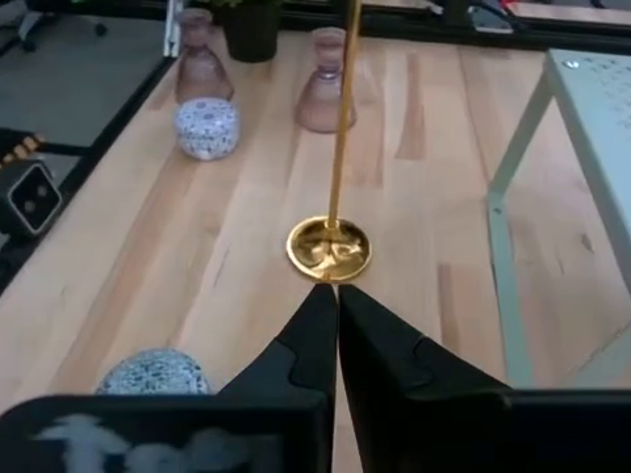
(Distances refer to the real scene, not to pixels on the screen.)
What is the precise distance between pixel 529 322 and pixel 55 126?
2101mm

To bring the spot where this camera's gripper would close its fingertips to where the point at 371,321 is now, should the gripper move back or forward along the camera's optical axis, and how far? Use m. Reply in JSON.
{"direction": "back", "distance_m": 0.026}

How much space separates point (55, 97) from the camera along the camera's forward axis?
6.626 ft

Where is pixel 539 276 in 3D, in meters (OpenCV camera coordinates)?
(0.174, 0.031, 0.338)

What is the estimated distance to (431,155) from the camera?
43.7 cm

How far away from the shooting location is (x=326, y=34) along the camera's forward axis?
42.0 cm

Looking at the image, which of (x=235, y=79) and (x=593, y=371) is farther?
(x=235, y=79)

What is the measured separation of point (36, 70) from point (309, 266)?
8.335ft

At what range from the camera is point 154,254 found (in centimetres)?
33.7

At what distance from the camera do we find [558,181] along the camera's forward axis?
1.366 ft

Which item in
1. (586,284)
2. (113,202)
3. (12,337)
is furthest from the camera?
(113,202)

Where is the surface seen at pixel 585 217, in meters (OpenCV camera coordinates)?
(0.240, -0.017, 0.385)

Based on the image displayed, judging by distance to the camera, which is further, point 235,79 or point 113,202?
point 235,79

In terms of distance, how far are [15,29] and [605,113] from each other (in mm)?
3201

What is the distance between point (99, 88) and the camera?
6.850 ft

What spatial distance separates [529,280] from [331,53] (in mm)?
275

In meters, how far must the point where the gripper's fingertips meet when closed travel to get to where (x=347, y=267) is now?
0.22

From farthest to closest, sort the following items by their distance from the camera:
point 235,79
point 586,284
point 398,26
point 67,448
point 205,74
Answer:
point 398,26, point 235,79, point 205,74, point 586,284, point 67,448

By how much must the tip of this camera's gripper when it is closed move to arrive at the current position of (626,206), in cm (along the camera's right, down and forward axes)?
(13.1, -3.1, 8.4)

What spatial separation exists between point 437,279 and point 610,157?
14.6 centimetres

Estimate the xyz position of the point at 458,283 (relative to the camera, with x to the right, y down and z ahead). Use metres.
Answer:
(0.108, 0.035, 0.330)

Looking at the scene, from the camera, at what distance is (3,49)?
2.34m

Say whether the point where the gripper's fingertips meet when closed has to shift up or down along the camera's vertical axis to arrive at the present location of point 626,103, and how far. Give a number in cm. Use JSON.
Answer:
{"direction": "up", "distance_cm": 9.7}

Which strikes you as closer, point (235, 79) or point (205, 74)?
point (205, 74)

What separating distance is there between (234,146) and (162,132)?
0.283 ft

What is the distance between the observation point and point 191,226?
0.36 metres

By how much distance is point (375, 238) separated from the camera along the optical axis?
359 millimetres
